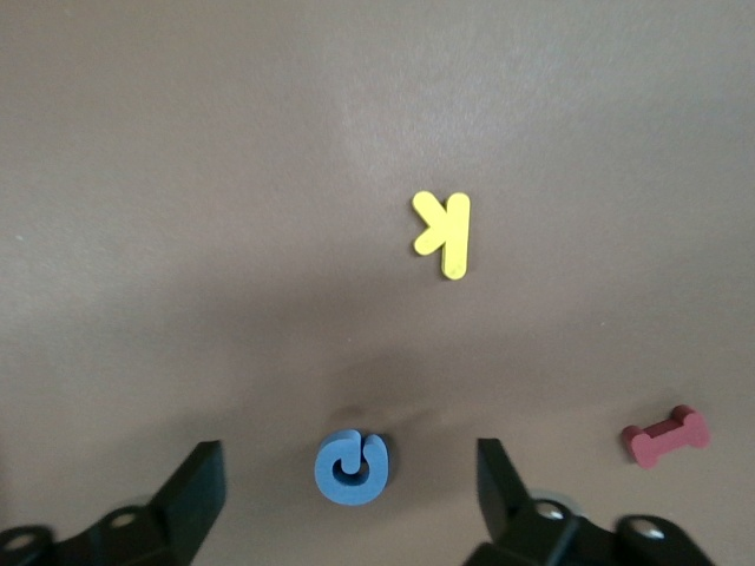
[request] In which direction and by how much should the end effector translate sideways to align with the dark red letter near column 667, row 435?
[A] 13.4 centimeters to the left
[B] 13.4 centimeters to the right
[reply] [B]
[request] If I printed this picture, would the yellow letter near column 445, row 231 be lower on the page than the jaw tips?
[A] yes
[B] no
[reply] [B]
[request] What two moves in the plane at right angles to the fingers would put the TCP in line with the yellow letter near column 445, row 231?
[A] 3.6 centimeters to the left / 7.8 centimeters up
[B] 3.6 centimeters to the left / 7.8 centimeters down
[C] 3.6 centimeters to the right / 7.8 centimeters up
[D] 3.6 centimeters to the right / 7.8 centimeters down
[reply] [C]
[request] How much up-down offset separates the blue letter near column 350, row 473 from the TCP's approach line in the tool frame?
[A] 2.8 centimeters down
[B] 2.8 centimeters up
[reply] [A]
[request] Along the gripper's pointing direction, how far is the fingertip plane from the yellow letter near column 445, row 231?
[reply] 2.2 centimeters
